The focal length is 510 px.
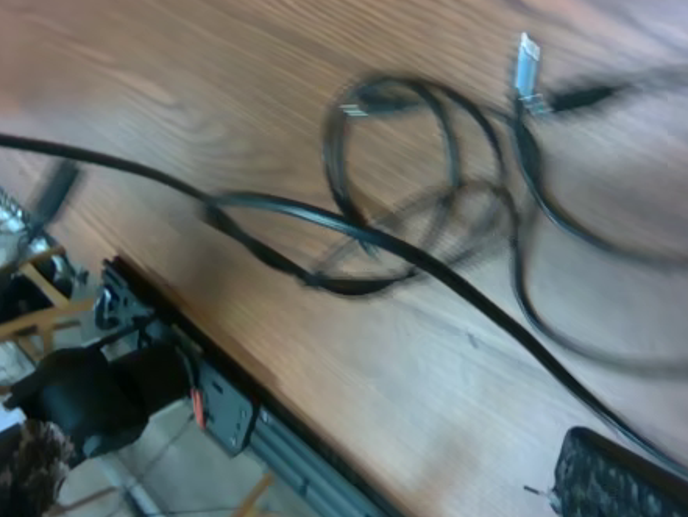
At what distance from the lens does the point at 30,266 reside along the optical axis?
2057 millimetres

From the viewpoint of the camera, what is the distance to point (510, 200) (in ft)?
0.986

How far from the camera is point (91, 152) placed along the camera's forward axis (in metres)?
0.535

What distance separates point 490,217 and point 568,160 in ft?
0.175

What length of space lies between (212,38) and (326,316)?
9.39 inches

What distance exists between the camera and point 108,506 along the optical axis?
91.87 inches

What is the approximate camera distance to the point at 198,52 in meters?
0.410

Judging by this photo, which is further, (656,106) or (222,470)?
(222,470)

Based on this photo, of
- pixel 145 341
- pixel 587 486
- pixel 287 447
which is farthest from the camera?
pixel 145 341

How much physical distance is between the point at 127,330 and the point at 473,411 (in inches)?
12.98

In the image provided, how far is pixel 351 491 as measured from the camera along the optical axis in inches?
16.24

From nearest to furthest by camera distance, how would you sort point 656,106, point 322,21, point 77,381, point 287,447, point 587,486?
point 587,486
point 656,106
point 322,21
point 77,381
point 287,447

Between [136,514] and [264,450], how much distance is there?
2381 mm

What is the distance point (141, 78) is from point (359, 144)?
245 millimetres

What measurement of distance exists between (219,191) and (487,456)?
298 mm

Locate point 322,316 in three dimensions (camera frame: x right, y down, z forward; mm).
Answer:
(-18, 46, 407)

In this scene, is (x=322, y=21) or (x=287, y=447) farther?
(x=287, y=447)

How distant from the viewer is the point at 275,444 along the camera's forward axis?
17.84 inches

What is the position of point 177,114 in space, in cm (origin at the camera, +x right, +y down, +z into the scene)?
(-14.9, -12.8, 44.4)

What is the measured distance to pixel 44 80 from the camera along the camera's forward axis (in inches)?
21.86

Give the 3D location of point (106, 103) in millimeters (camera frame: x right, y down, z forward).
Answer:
(-240, -157, 499)

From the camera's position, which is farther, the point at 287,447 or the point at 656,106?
the point at 287,447

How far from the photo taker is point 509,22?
0.278 meters
